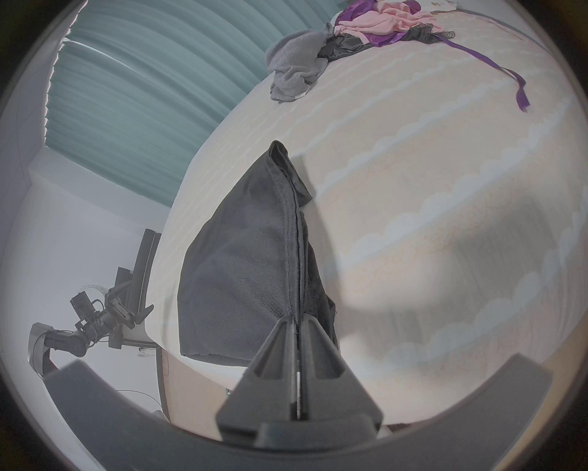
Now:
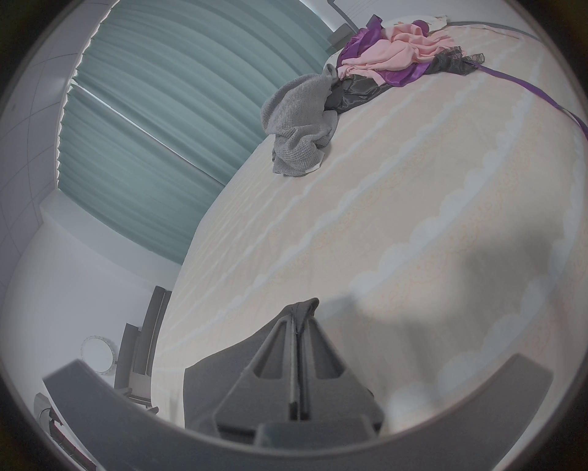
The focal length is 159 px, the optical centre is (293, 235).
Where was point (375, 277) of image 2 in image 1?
[321, 133]
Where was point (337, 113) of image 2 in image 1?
[328, 61]
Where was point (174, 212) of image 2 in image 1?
[165, 153]
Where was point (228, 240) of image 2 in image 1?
[227, 154]
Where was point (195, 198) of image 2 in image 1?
[187, 138]
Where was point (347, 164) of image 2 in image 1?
[322, 91]
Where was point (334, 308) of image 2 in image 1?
[299, 151]
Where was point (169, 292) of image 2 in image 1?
[159, 234]
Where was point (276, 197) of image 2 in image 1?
[271, 116]
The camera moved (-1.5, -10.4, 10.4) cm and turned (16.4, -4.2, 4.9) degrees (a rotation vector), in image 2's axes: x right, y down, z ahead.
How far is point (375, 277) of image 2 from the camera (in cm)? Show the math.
In image 1: (321, 133)
Lens distortion: too large to triangulate
Depth by eye ≈ 9.8 cm
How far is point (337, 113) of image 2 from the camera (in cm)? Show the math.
In image 1: (328, 61)
Lens distortion: too large to triangulate
Depth by eye ≈ 28.5 cm
